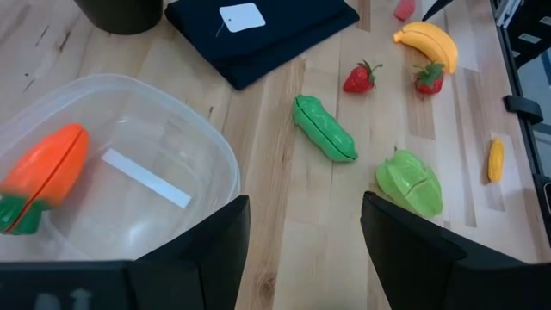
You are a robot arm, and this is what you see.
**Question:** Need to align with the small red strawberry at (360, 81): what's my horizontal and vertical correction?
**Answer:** 8.5 cm right, 2.8 cm up

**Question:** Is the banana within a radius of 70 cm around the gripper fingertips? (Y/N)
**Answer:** Y

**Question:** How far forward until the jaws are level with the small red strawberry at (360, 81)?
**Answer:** 24.2 cm

